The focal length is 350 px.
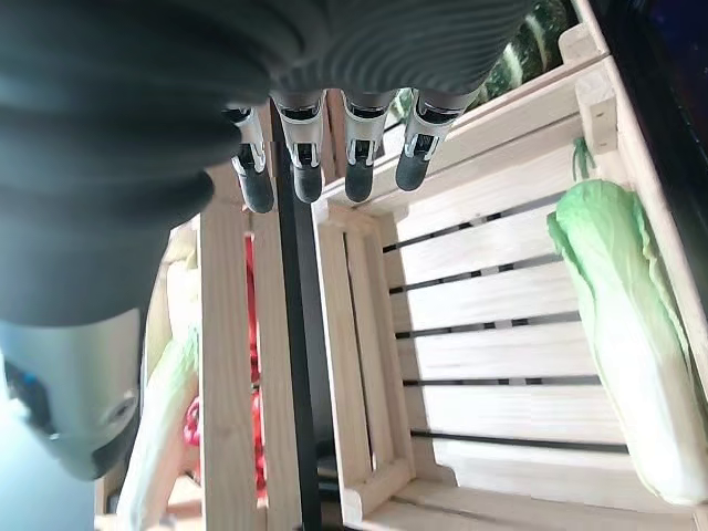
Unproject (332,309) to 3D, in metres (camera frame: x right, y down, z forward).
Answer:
(-0.007, 0.038, 0.492)

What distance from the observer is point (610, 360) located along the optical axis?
0.328 m

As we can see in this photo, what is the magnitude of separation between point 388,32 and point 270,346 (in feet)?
1.504

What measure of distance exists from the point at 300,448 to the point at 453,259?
1.122 feet

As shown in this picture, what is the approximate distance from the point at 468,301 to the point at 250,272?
0.315 meters

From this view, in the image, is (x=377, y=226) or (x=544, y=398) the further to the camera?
(x=377, y=226)

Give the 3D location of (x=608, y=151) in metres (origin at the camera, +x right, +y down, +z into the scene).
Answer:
(0.279, -0.135, 0.363)

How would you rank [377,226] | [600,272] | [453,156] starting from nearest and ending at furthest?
[600,272], [453,156], [377,226]

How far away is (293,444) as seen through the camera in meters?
0.474

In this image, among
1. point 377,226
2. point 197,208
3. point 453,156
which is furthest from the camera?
point 377,226

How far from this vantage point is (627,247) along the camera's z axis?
0.319m

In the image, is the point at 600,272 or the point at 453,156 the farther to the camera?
the point at 453,156

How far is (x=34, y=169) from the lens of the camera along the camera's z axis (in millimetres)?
45

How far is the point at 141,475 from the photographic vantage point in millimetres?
504

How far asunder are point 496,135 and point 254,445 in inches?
18.60

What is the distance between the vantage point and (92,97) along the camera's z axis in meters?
0.043

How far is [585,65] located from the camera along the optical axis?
1.035 feet

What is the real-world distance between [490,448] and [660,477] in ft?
0.633

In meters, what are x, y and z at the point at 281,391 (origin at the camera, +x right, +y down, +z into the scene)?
(-0.077, 0.150, 0.483)

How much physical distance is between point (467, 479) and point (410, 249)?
337mm

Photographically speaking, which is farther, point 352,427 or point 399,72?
point 352,427

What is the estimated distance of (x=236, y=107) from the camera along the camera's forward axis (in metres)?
0.062

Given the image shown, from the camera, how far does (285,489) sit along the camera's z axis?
45.2 cm
